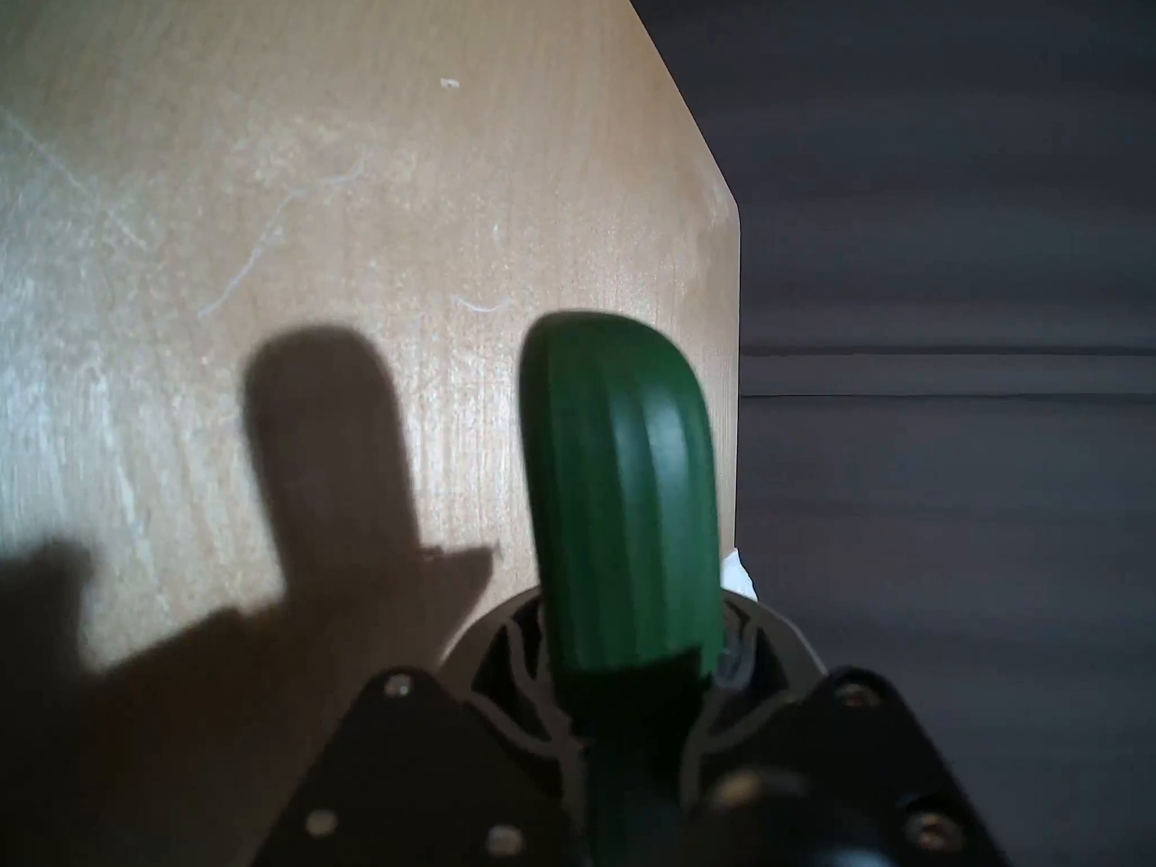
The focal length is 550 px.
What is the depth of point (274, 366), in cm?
7.8
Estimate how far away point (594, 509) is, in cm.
7.7
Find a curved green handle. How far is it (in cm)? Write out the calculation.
Position in the image: (614, 412)
Endpoints: (530, 501), (715, 489)
Apparent size = √((715 − 530)² + (501 − 489)²) = 185 px
Actual size ≈ 2.8 cm
Distance from the camera = focal length × actual size ÷ apparent size = 550 × 2.8 ÷ 185 = 8.3 cm
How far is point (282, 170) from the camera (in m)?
0.08
